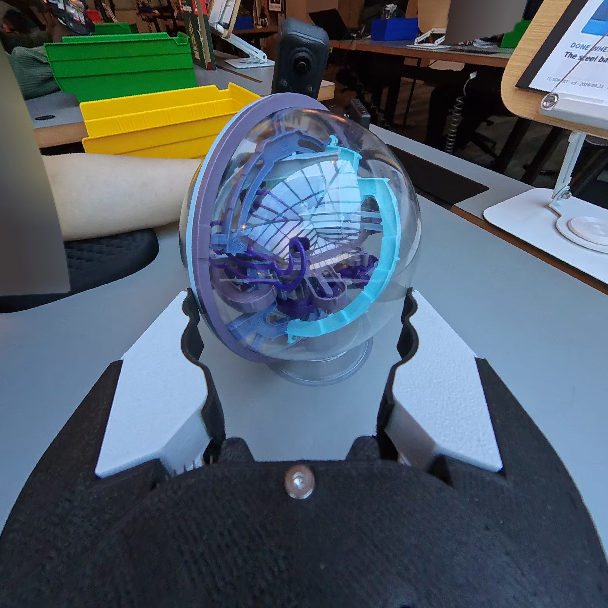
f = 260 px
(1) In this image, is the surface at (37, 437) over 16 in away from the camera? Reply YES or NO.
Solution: NO
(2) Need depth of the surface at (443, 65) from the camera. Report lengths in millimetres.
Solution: Roughly 1651 mm.
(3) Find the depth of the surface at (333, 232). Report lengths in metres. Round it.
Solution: It's about 0.12 m away.
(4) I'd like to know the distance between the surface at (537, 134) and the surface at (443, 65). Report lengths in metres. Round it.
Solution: That's roughly 1.82 m.
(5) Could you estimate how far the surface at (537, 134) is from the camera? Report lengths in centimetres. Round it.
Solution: The depth is 263 cm.
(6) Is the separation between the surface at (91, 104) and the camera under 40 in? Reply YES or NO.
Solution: YES
